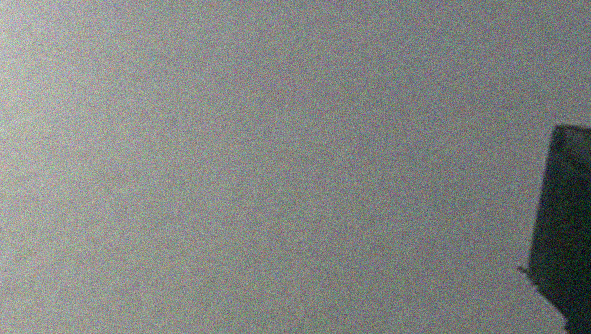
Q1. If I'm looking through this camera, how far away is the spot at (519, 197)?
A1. around 15.7 cm

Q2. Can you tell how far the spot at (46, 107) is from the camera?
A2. around 16.1 cm

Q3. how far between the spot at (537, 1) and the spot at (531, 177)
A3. around 5.6 cm

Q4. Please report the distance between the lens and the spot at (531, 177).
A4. around 16.0 cm

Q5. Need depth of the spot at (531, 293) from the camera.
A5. around 14.4 cm

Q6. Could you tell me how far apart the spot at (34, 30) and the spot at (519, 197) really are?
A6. around 12.4 cm

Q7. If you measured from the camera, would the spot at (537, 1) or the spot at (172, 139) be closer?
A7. the spot at (172, 139)

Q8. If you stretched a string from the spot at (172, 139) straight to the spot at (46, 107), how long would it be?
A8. around 3.2 cm

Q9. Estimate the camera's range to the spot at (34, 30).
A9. around 17.5 cm

